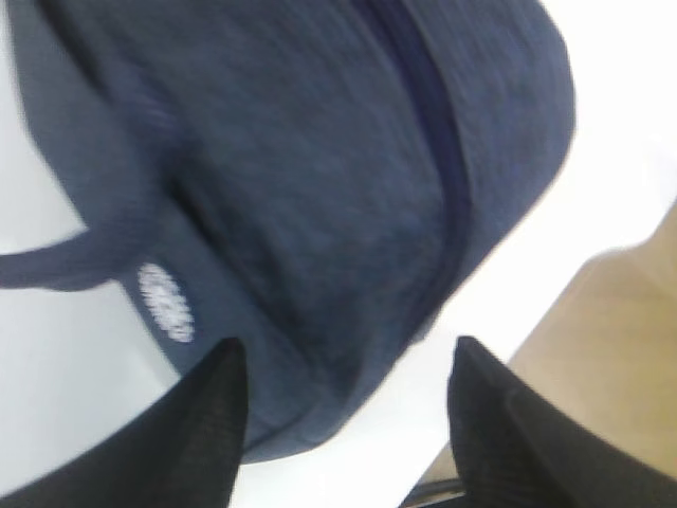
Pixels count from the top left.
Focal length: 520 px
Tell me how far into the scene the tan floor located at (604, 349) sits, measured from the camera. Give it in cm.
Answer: 33.8
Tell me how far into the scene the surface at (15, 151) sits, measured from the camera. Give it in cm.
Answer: 30.4
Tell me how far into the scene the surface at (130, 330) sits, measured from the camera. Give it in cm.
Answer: 26.6
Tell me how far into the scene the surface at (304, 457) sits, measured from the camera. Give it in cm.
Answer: 26.0
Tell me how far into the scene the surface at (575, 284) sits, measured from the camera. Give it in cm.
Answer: 34.6
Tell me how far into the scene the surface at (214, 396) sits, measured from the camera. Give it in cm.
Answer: 9.2
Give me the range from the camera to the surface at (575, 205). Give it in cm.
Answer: 37.3
